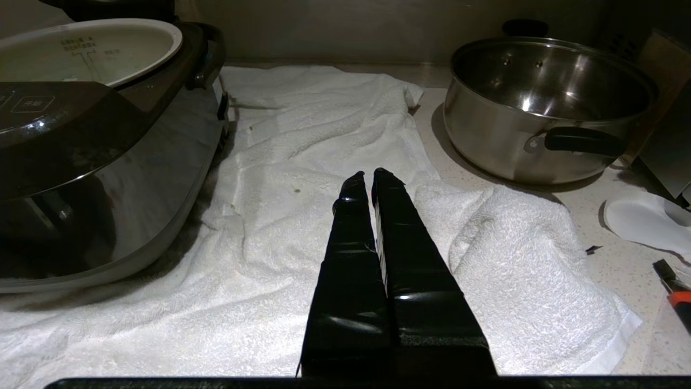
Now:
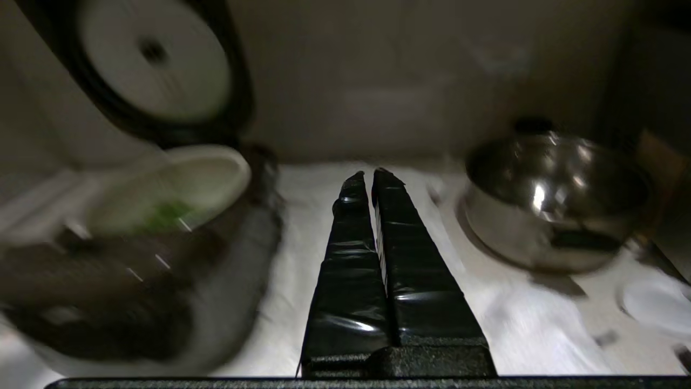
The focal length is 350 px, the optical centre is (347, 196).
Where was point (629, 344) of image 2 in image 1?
[608, 258]
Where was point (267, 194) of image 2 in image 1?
[209, 74]
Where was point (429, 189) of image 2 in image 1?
[405, 98]
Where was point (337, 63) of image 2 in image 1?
out of view
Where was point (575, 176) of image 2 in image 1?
[568, 87]
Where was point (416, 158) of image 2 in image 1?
[392, 66]
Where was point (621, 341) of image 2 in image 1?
[601, 254]
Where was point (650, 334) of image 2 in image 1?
[630, 248]
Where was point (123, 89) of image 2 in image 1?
out of view
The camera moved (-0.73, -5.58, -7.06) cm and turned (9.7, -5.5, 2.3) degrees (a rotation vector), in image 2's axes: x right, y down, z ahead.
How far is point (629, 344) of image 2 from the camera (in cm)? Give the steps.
Match in image 1: (608, 258)
Lens distortion: small
Corrected for the turn = (608, 258) rotated by (-9.7, 5.5, -2.3) degrees = (683, 317)
Parallax in x = 683 − 629 = 54 px
Pixels from centre = 683 − 347 = 336 px
Depth = (focal length × move right − pixels from centre × move ahead) / parallax = (350 × (-0.73) − 336 × (-7.06)) / 54 = (-255.5 − (-2372.16)) / 54 = 2116.66 / 54 = 39.2 cm
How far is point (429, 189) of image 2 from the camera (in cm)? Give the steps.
Match in image 1: (405, 98)
Lens distortion: small
Corrected for the turn = (405, 98) rotated by (-9.7, 5.5, -2.3) degrees = (435, 155)
Parallax in y = 155 − 189 = -34 px
Pixels from centre = 155 − 196 = -41 px
Depth = (focal length × move down − pixels from centre × move ahead) / parallax = (350 × (-5.58) − (-41) × (-7.06)) / (-34) = (-1953 − 289.46) / (-34) = -2242.46 / (-34) = 66.0 cm
